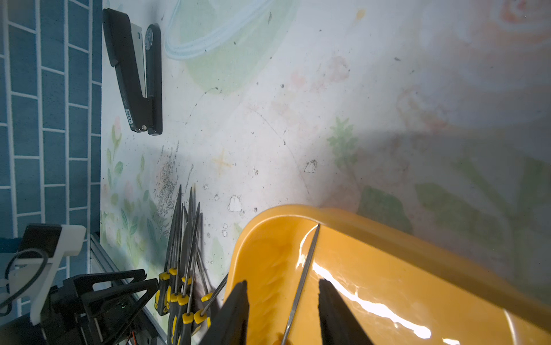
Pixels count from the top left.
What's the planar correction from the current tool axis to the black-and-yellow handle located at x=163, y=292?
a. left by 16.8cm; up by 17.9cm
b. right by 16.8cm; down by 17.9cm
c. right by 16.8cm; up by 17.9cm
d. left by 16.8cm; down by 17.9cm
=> d
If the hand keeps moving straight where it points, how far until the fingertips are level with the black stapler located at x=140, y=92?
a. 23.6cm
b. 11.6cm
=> a
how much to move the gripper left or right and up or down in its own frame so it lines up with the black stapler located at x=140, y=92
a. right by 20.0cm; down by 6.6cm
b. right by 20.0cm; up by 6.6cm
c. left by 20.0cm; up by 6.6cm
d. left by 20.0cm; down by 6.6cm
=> c
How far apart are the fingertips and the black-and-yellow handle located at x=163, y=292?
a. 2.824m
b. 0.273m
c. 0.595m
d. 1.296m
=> b
